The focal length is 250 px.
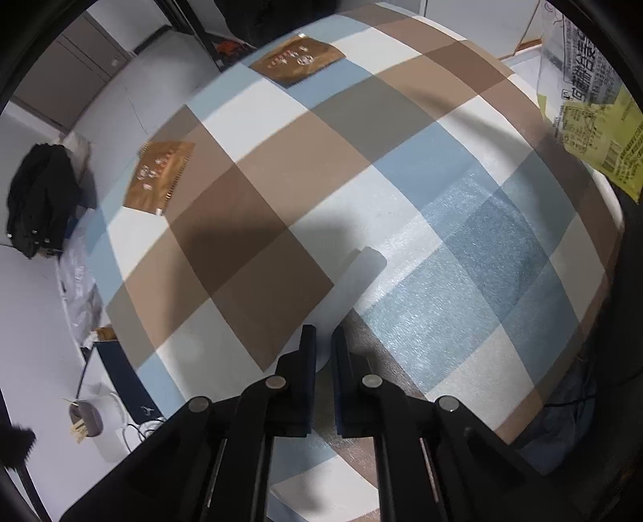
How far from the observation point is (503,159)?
13.5 centimetres

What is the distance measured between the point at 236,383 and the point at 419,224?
0.510 ft

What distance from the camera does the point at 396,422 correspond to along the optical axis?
62mm

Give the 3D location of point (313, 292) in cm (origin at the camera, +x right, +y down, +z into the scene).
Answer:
(-0.4, 1.1, 14.5)

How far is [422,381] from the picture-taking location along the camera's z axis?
0.13 metres

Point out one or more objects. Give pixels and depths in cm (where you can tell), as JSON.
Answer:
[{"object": "cup", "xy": [95, 414]}, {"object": "checked table", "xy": [282, 193], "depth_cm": 15.3}]

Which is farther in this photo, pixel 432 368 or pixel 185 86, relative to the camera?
pixel 185 86

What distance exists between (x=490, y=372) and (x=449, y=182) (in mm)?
130

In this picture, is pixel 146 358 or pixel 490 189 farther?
pixel 146 358

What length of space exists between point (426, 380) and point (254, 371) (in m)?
0.11

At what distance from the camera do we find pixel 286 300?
0.15 meters

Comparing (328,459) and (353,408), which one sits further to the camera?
(328,459)

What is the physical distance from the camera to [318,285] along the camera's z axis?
0.477 ft

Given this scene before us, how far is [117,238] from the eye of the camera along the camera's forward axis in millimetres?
173

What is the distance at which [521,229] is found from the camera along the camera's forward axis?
131 millimetres

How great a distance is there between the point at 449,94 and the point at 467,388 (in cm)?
22.4

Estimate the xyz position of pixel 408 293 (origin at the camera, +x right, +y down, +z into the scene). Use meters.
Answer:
(0.052, 0.011, 0.139)

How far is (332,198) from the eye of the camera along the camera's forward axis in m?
0.15
